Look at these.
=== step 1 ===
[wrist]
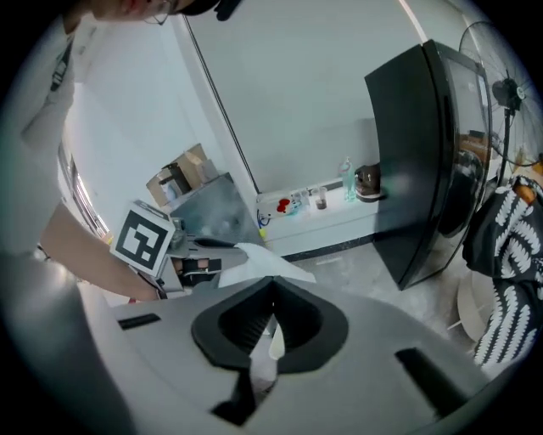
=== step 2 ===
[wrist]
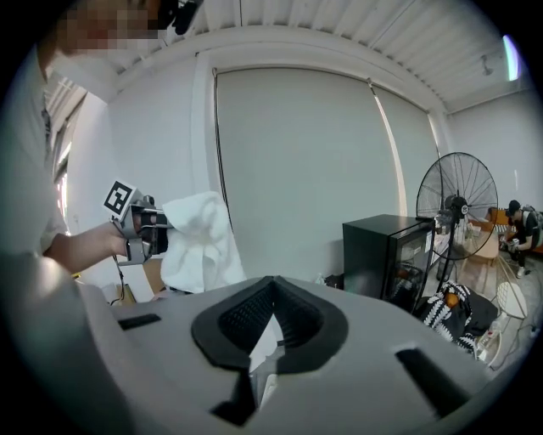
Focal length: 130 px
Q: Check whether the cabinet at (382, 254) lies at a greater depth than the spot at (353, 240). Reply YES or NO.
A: NO
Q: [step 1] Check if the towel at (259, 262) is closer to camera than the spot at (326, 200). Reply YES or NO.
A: YES
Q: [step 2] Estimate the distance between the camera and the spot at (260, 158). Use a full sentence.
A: The spot at (260, 158) appears at a camera distance of 91.6 centimetres.
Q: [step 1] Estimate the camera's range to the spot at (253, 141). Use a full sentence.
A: The camera's distance to the spot at (253, 141) comes out to 75.4 centimetres.
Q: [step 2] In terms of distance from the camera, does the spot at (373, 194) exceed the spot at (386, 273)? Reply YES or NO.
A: YES
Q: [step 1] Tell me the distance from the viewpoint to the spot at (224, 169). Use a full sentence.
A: Judging by eye, the spot at (224, 169) is 63.2 centimetres from the camera.
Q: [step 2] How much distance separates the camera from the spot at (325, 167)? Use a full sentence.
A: The distance from the camera to the spot at (325, 167) is 96.4 centimetres.
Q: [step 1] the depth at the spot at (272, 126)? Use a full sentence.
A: The estimated depth of the spot at (272, 126) from the camera is 69.5 centimetres.
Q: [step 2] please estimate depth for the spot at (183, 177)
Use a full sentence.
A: Judging by eye, the spot at (183, 177) is 70.1 centimetres from the camera.
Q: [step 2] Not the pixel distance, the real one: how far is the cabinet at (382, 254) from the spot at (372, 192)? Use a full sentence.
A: From the cabinet at (382, 254) to the spot at (372, 192) it is 82.8 centimetres.
